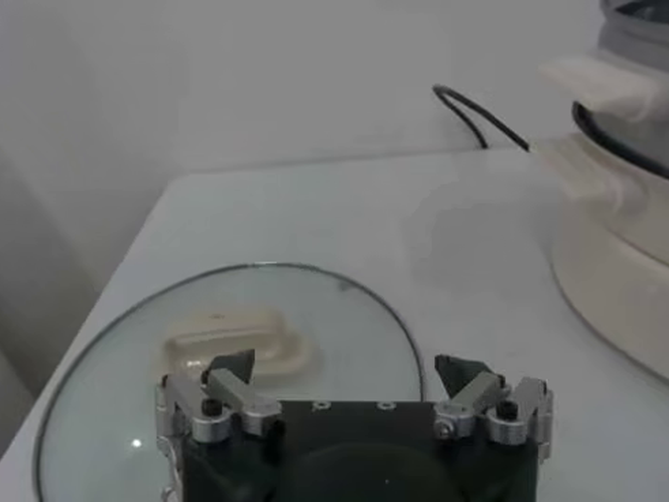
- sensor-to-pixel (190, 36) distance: 54.1 centimeters
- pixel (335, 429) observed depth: 15.0 centimeters
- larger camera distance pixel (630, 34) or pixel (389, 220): pixel (389, 220)
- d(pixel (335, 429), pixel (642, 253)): 26.0 centimeters
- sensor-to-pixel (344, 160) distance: 64.4 centimeters
